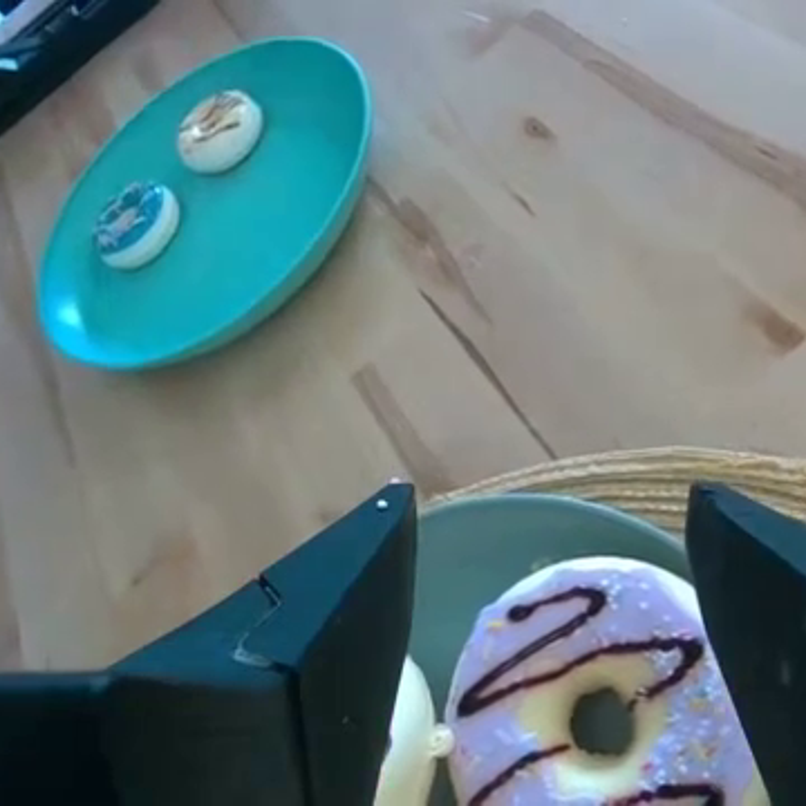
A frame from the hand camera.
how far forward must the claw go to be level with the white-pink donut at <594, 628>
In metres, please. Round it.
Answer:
0.06 metres
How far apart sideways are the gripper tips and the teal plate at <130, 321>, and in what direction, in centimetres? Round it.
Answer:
Left: 19 centimetres
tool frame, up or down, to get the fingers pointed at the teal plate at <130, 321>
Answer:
Down
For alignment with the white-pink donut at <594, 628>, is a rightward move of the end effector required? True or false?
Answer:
True
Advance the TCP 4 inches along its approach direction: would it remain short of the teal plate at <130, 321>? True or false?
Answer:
True
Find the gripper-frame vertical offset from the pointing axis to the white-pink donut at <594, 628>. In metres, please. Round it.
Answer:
Down: 0.06 metres
